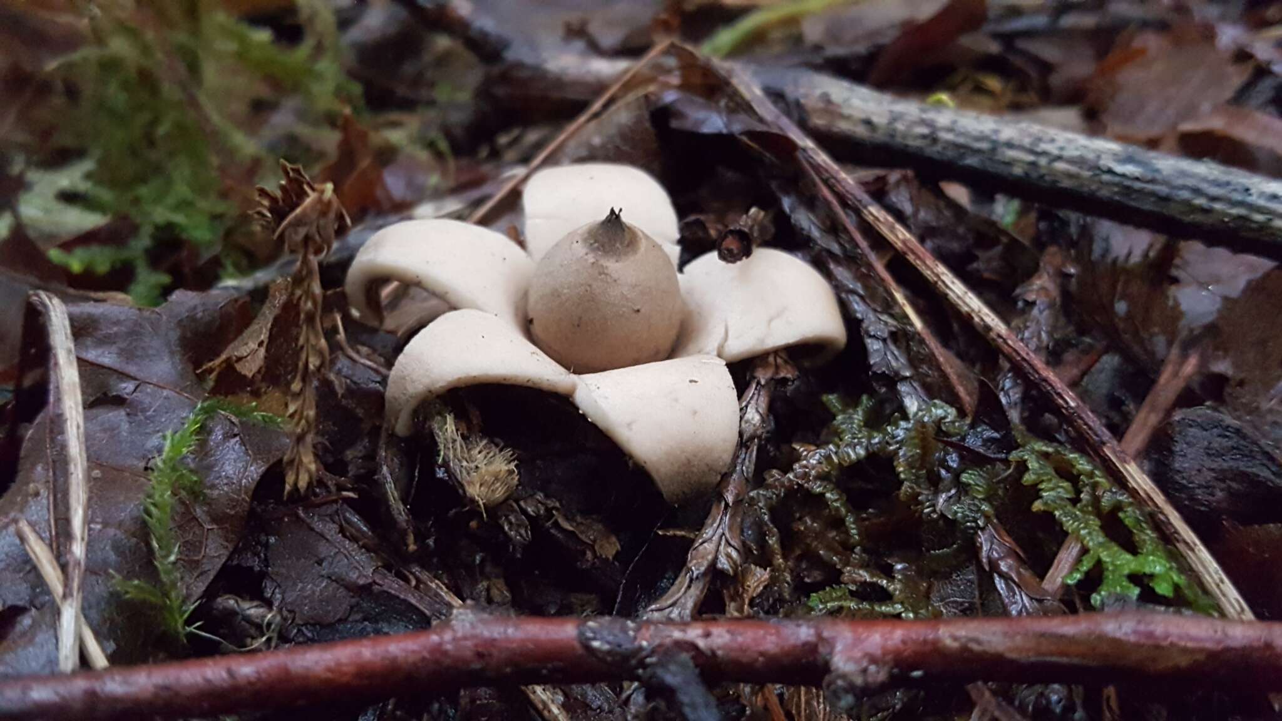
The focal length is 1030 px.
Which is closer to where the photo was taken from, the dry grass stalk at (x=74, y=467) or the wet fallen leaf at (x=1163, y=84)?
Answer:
The dry grass stalk.
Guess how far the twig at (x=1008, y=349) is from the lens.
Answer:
11.9 centimeters.
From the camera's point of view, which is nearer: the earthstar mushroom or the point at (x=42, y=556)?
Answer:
The point at (x=42, y=556).
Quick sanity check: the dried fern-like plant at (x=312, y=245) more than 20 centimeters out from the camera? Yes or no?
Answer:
No.
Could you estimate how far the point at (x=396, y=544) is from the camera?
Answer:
10.8 centimeters.
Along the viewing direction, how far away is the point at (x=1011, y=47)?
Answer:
20.5 centimeters.
